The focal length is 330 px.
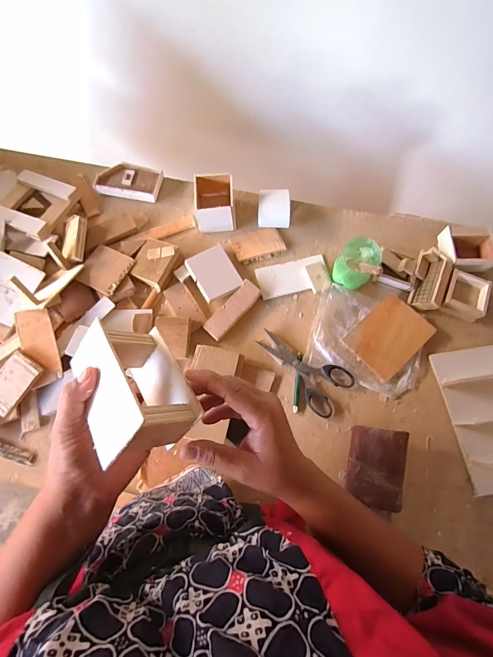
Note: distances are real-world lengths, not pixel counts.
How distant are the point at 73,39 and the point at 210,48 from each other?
13.68 inches

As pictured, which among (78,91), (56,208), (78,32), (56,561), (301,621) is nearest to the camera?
(301,621)

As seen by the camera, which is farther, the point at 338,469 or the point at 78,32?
the point at 78,32

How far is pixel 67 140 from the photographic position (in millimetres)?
1007

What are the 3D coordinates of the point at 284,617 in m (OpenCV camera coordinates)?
(0.025, 0.187, 0.212)

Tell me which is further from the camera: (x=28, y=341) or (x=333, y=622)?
(x=28, y=341)

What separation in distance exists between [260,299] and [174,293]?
0.139 metres

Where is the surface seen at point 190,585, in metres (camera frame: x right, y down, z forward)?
(-0.042, 0.195, 0.250)

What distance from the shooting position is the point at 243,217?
23.08 inches

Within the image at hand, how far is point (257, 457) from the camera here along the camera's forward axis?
0.285 meters

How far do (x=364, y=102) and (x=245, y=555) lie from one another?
0.987 m

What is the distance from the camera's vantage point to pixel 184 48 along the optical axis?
2.837ft

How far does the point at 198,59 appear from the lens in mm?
880

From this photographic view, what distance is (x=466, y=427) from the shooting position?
0.475m

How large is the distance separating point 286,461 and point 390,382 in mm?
278

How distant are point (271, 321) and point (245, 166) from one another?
2.303ft

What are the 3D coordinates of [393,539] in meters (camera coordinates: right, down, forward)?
(0.139, 0.200, 0.311)

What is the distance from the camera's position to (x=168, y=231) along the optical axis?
1.872 ft

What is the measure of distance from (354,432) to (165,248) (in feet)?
1.319

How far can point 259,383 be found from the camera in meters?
0.489

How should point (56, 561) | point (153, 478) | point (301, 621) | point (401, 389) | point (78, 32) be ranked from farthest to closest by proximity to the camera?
point (78, 32) → point (401, 389) → point (153, 478) → point (56, 561) → point (301, 621)

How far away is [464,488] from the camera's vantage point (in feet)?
1.505

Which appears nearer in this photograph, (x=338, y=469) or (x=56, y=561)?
(x=56, y=561)
